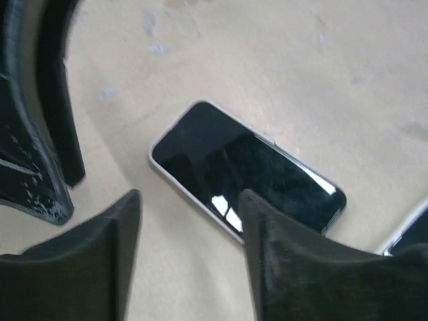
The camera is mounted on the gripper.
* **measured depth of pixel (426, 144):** 230 millimetres.
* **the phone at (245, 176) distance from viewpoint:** 226 millimetres.
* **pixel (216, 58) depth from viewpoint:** 284 millimetres.
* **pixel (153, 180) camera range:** 248 millimetres.
